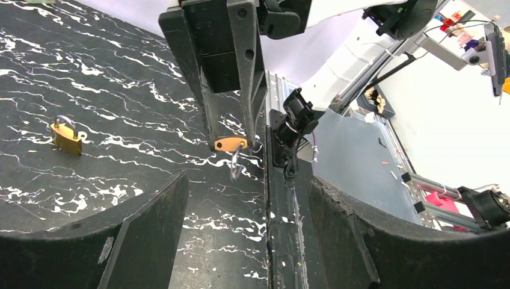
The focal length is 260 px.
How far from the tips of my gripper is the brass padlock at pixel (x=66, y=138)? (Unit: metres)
0.38 metres.
